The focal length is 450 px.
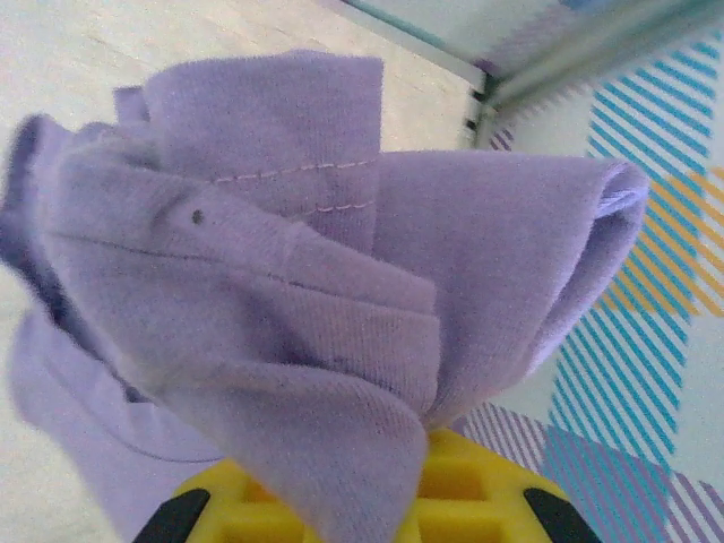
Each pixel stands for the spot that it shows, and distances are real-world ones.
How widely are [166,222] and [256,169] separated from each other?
16mm

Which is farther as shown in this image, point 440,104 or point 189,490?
point 440,104

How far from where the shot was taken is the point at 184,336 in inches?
2.50

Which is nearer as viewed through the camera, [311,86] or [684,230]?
[311,86]

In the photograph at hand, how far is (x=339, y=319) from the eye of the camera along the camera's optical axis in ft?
0.214

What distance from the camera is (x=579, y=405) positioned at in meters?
0.303

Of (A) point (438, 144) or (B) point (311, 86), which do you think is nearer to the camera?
(B) point (311, 86)

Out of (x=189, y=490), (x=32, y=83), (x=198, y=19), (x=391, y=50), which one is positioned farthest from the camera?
(x=391, y=50)

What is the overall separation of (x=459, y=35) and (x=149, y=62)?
0.828 ft

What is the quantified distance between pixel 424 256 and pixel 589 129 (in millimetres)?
330

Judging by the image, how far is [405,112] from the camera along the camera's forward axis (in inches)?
14.35

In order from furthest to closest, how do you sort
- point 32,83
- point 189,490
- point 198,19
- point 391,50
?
point 391,50
point 198,19
point 32,83
point 189,490

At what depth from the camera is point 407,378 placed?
0.068m

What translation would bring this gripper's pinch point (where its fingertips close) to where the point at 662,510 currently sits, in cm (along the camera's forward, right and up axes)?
(15.1, 16.7, -9.6)

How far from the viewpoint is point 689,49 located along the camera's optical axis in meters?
0.287

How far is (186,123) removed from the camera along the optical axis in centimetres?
6.9

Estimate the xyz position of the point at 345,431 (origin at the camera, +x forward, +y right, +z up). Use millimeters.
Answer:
(61, -2, -22)

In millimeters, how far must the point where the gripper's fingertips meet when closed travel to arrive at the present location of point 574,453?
267

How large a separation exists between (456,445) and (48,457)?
287 millimetres

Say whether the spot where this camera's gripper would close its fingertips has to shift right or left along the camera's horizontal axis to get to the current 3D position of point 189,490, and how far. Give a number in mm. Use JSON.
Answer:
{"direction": "left", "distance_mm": 26}

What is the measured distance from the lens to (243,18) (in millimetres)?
313

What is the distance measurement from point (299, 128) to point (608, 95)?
35.1cm

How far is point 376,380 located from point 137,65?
304mm

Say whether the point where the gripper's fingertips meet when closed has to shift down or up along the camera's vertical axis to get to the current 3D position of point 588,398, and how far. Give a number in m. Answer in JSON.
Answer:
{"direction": "down", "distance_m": 0.050}

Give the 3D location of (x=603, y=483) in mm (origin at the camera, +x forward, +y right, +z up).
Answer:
(276, 155, -132)

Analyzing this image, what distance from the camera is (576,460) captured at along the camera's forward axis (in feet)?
0.970

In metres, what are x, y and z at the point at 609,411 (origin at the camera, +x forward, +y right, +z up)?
(0.284, 0.163, -0.089)
